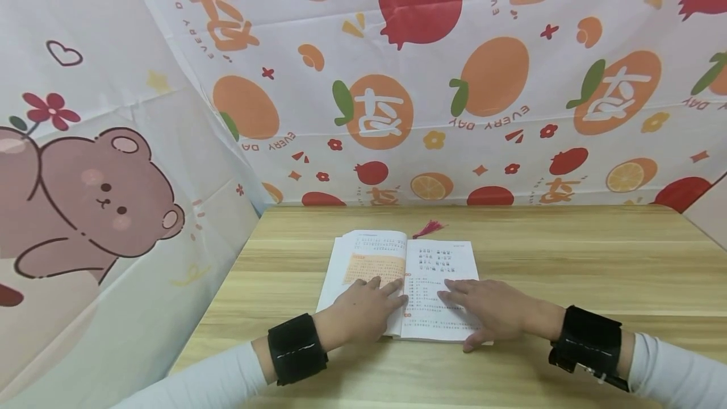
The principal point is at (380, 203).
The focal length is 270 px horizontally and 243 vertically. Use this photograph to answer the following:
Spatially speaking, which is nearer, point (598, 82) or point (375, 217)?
point (598, 82)

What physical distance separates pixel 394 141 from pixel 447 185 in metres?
0.180

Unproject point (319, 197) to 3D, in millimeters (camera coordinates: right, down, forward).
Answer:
(-154, -16, 676)

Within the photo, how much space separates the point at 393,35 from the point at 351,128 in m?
0.178

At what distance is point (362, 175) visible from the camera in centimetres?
60.6

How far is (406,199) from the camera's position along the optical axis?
0.668 m

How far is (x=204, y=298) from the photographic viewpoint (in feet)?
1.673

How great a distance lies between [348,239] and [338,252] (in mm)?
40

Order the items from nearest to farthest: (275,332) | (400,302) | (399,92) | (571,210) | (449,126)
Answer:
(275,332), (400,302), (399,92), (449,126), (571,210)

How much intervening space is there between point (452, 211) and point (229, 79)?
0.548 m

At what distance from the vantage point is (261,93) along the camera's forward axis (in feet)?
1.526

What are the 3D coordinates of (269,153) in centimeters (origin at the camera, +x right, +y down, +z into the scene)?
(-23.4, -11.8, 56.3)

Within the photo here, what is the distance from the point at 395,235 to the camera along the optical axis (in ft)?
1.845

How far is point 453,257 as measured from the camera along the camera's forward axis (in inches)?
21.41

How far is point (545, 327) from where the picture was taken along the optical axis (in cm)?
32.0

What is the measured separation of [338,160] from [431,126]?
0.670ft

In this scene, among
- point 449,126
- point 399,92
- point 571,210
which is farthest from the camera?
point 571,210

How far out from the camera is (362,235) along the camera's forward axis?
0.575 metres

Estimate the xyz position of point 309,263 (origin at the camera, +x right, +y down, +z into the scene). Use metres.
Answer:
(-0.144, 0.136, 0.547)

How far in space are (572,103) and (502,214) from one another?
289 millimetres

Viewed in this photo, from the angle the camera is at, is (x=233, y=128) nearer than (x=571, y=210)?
Yes

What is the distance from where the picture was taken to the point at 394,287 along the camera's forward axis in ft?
1.438

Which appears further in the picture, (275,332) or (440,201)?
(440,201)
